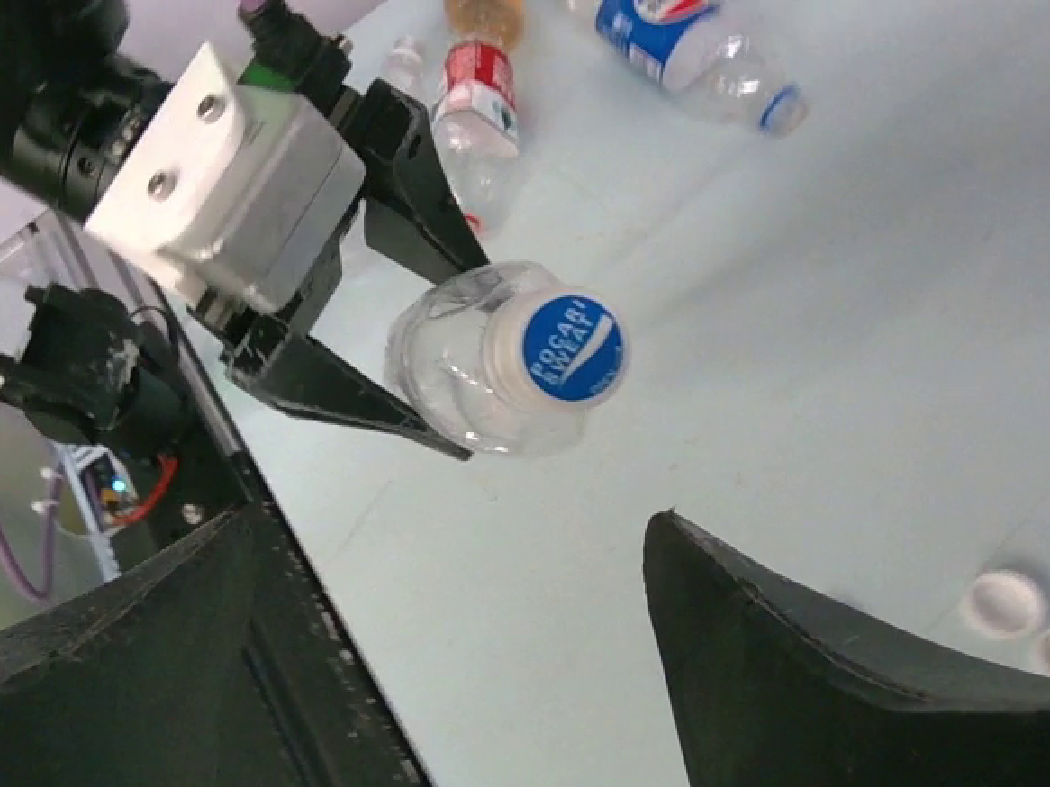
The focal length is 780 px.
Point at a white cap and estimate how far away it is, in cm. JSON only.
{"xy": [1009, 604], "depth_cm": 37.7}
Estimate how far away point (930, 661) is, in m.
0.076
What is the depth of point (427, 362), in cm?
23.0
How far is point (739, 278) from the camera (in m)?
0.496
